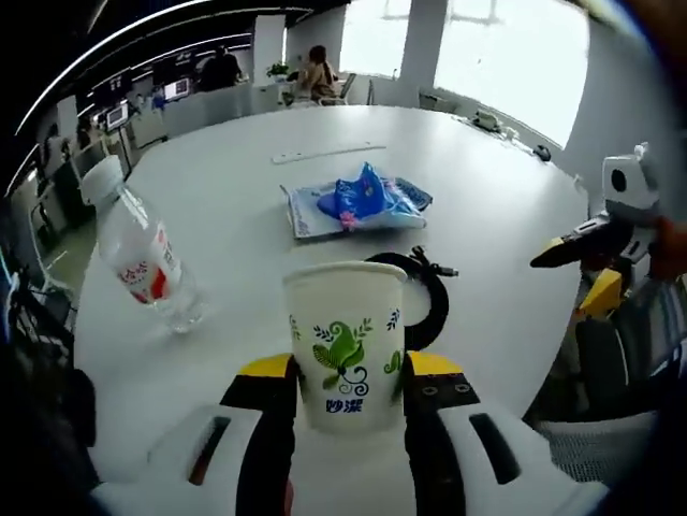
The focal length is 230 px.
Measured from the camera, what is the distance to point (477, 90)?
5.712ft

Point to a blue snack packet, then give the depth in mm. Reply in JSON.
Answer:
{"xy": [360, 202], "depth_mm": 321}

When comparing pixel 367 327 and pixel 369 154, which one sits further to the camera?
pixel 369 154

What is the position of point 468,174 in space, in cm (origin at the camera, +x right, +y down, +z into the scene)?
(30.1, -20.6, 49.3)

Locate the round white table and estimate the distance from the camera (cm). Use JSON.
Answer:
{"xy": [505, 215], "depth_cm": 37.8}

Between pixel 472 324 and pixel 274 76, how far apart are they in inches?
150.54

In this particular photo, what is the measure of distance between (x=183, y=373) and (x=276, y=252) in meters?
0.177

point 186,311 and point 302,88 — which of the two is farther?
point 302,88

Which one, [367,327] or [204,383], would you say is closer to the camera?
[367,327]

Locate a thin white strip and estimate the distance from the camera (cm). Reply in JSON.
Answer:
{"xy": [322, 153], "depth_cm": 47.6}

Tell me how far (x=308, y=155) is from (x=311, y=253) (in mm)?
302

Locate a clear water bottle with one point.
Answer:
(140, 256)

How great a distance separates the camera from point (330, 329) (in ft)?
0.304

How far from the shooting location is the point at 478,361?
0.184 metres

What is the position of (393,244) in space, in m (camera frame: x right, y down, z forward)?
(0.056, -0.015, 0.288)

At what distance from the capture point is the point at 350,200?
0.322 m

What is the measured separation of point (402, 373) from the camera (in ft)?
0.323

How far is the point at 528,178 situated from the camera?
0.597 metres

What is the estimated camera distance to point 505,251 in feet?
0.994

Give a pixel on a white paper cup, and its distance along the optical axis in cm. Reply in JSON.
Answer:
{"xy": [344, 333], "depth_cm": 9.1}

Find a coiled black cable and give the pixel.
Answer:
(432, 290)

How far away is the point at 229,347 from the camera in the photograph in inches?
6.98

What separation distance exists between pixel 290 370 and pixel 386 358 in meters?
0.044
